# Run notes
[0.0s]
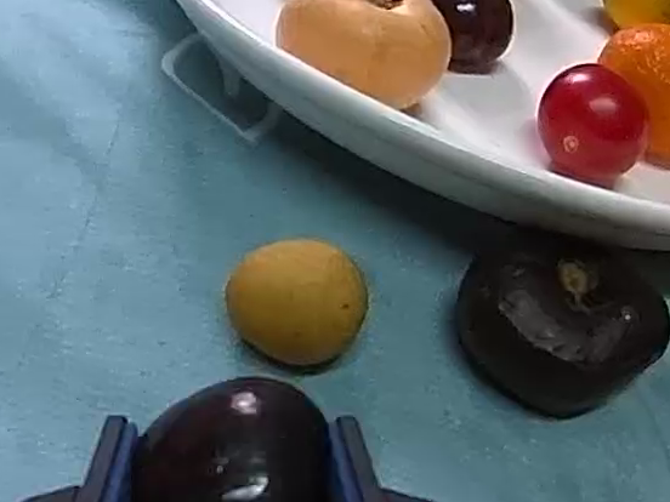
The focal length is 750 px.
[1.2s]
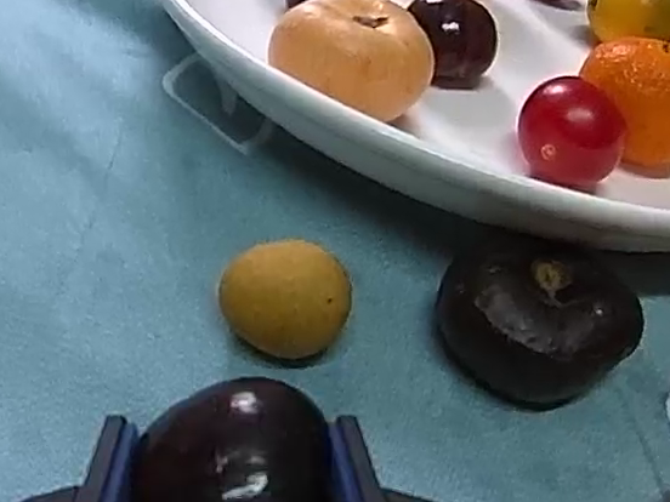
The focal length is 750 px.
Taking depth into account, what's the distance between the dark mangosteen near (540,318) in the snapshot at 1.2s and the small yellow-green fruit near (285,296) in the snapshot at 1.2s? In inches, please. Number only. 2.2
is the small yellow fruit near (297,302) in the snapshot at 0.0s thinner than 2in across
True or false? true
